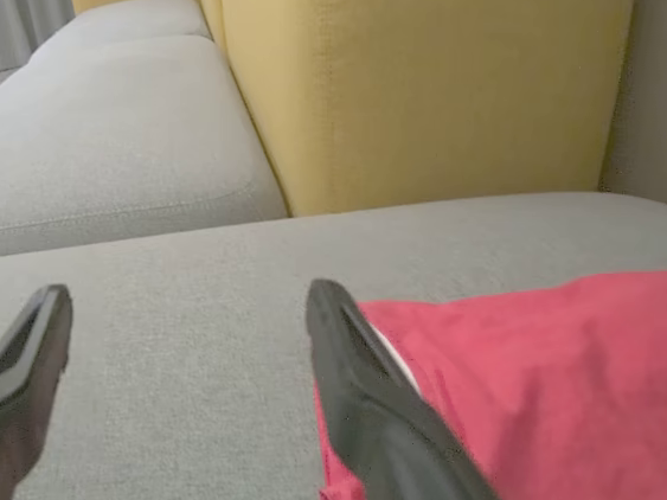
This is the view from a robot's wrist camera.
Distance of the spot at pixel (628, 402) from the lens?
260 mm
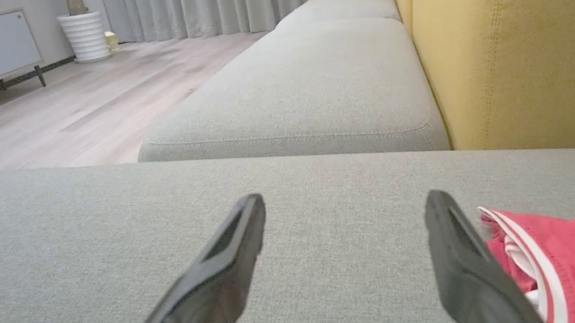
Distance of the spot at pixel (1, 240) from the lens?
424 mm
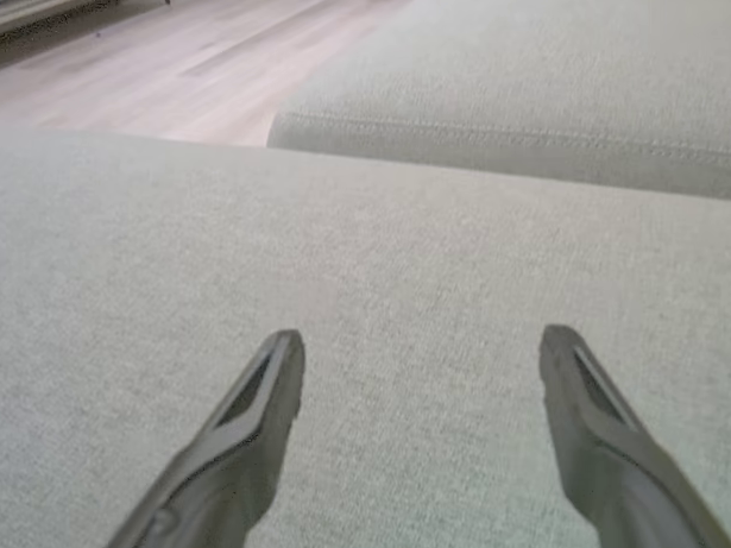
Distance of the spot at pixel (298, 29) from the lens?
2185 mm
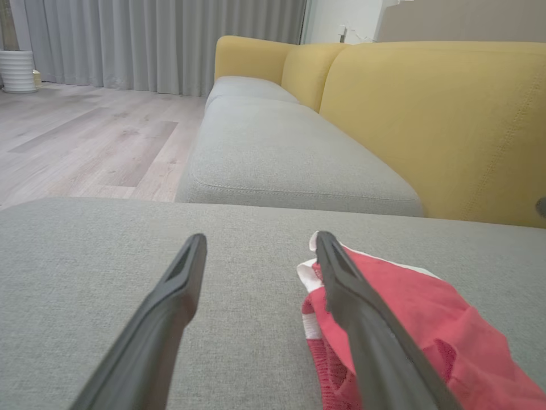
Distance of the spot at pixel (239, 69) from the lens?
2610 mm
